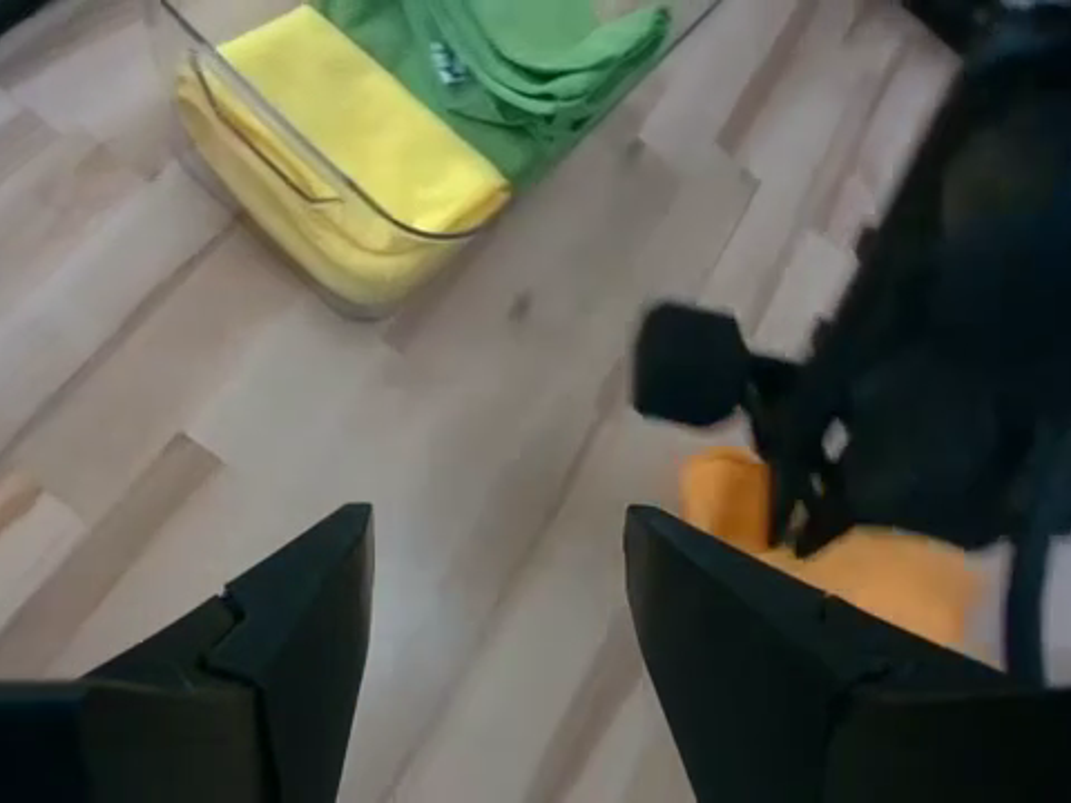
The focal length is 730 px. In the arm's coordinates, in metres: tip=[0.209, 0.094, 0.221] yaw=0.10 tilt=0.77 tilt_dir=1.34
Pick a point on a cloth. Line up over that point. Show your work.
Cloth: pixel (902, 576)
Where the gripper would land: (303, 635)
Offset right in the picture ≈ 0.338 m
Offset up in the picture ≈ 0.037 m
Picture right, in the arm's axes = (cos(yaw), sin(yaw)) = (cos(0.10), sin(0.10)) = (0.995, 0.100)
Picture up, in the arm's axes = (-sin(yaw), cos(yaw)) = (-0.100, 0.995)
Move = offset right × picture right + offset up × picture up = 0.338 × (0.995, 0.100) + 0.037 × (-0.100, 0.995) = (0.333, 0.071) m
Goal = tip + move = (0.209, 0.094) + (0.333, 0.071) = (0.542, 0.165) m
Length of the move = √(0.333² + 0.071²) = 0.340 m
Lined up to begin with (within 0.02 m)? 0.340 ≥ 0.02, so no
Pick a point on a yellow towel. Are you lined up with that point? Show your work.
Yellow towel: pixel (335, 97)
Where the gripper would land: (303, 635)
Offset right in the picture ≈ -0.009 m (measured in the arm's xy plane; from this camera angle, the point appears right of the landing spot)
Offset up in the picture ≈ 0.245 m
Picture right, in the arm's axes = (cos(yaw), sin(yaw)) = (cos(0.10), sin(0.10)) = (0.995, 0.100)
Picture up, in the arm's axes = (-sin(yaw), cos(yaw)) = (-0.100, 0.995)
Move = offset right × picture right + offset up × picture up = -0.009 × (0.995, 0.100) + 0.245 × (-0.100, 0.995) = (-0.033, 0.243) m
Goal = tip + move = (0.209, 0.094) + (-0.033, 0.243) = (0.176, 0.337) m
Length of the move = √((-0.033)² + 0.243²) = 0.245 m
Lined up (within 0.02 m)? 0.245 ≥ 0.02, so no
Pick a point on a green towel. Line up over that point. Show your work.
Green towel: pixel (514, 65)
Where the gripper would land: (303, 635)
Offset right in the picture ≈ 0.079 m
Offset up in the picture ≈ 0.275 m
Picture right, in the arm's axes = (cos(yaw), sin(yaw)) = (cos(0.10), sin(0.10)) = (0.995, 0.100)
Picture up, in the arm's axes = (-sin(yaw), cos(yaw)) = (-0.100, 0.995)
Move = offset right × picture right + offset up × picture up = 0.079 × (0.995, 0.100) + 0.275 × (-0.100, 0.995) = (0.051, 0.282) m
Goal = tip + move = (0.209, 0.094) + (0.051, 0.282) = (0.260, 0.376) m
Length of the move = √(0.051² + 0.282²) = 0.287 m
Lined up to begin with (within 0.02 m)? 0.287 ≥ 0.02, so no
